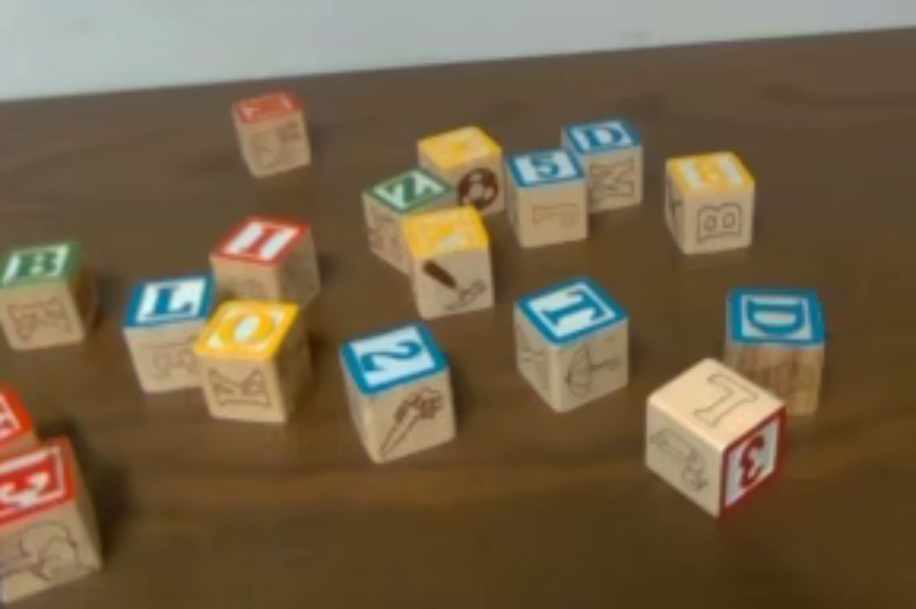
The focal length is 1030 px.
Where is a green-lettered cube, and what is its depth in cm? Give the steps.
Pixel: (45, 293)
Edge pixels: (35, 245), (51, 342)
Apparent span = sqrt((51 - 35)^2 + (342 - 245)^2) = 98 px
Real span ≈ 3.9 cm
Depth = focal length * real span / apparent span = 1030 * 3.9 / 98 = 41.0 cm
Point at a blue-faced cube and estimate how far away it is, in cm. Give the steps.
Pixel: (572, 318)
Edge pixels: (567, 284), (575, 407)
Apparent span = sqrt((575 - 567)^2 + (407 - 284)^2) = 123 px
Real span ≈ 4.2 cm
Depth = focal length * real span / apparent span = 1030 * 4.2 / 123 = 35.2 cm
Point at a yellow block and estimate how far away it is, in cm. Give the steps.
Pixel: (248, 325)
Edge pixels: (207, 329), (290, 329)
Apparent span = 290 - 207 = 83 px
Real span ≈ 2.9 cm
Depth = focal length * real span / apparent span = 1030 * 2.9 / 83 = 36.0 cm
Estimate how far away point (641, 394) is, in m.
0.36
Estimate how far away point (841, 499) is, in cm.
31.2
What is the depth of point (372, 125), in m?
0.56
